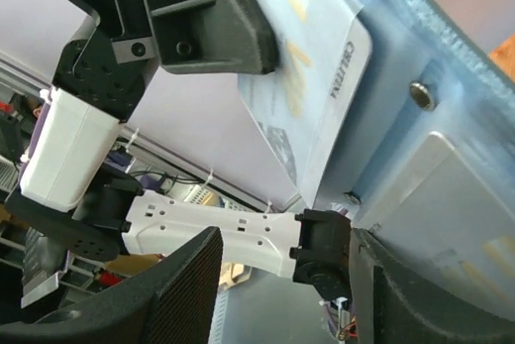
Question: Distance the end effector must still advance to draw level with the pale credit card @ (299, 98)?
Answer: 1.8 cm.

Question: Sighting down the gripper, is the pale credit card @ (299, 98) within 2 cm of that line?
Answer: No.

